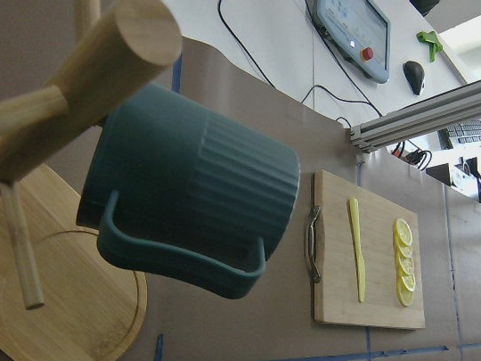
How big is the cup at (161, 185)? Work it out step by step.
Real span: about 9.5 cm
Endpoints: (94, 156), (280, 239)
Span in the image = sqrt((280 - 94)^2 + (239 - 156)^2) = 204 px
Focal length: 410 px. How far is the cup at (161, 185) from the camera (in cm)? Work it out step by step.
Distance from the camera = focal length * real span / span in the image = 410 * 9.5 / 204 = 19.1 cm
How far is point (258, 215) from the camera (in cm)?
20.3
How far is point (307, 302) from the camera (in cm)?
60.8
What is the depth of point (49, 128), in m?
0.18
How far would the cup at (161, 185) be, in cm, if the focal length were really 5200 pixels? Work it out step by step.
Distance from the camera = focal length * real span / span in the image = 5200 * 9.5 / 204 = 242.2 cm
